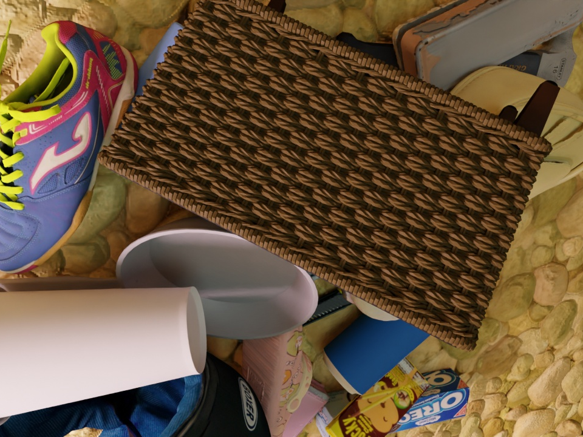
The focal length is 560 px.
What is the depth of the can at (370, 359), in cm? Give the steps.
Endpoints: (343, 387), (413, 325)
Physical size ≈ 12.4 cm
Size in pixels = √((413 - 343)² + (387 - 325)²) = 94 px
Depth = focal length × physical size / size in pixels = 560 × 12.4 / 94 = 73.9 cm
